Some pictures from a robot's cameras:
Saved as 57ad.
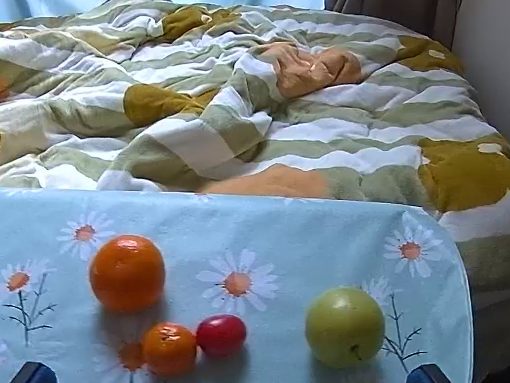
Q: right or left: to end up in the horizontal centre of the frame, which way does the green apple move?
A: Left
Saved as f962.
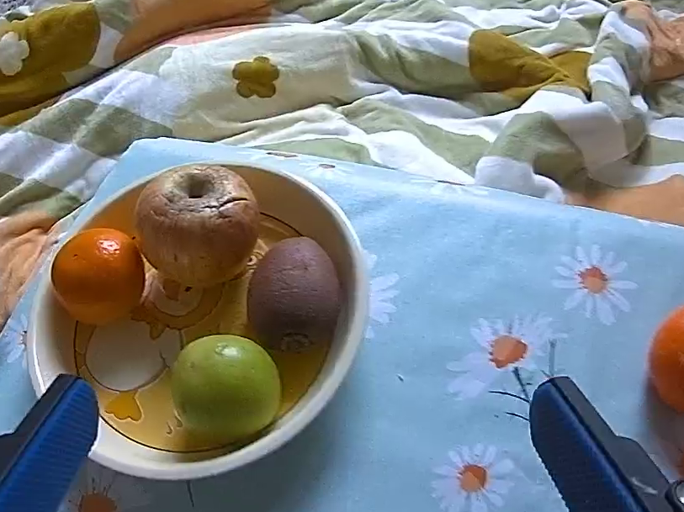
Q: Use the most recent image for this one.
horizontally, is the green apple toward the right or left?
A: Left
